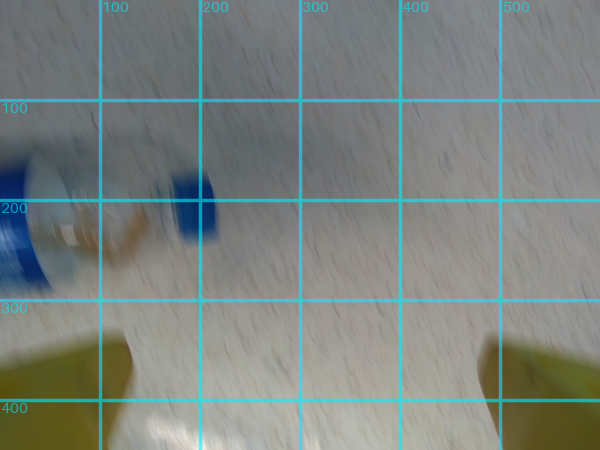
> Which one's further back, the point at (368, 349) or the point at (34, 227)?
The point at (368, 349) is farther.
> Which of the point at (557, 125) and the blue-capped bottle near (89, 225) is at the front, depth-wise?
That would be the blue-capped bottle near (89, 225).
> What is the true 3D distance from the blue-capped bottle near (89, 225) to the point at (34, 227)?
1.9 cm or so.
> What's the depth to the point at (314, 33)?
Somewhere near 22.6 cm.
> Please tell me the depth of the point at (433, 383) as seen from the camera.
That's 22.6 cm.
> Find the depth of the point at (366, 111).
It's roughly 23.0 cm from the lens.
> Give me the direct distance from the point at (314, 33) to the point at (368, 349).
My estimate is 19.7 cm.
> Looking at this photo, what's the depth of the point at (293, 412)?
About 20.7 cm.
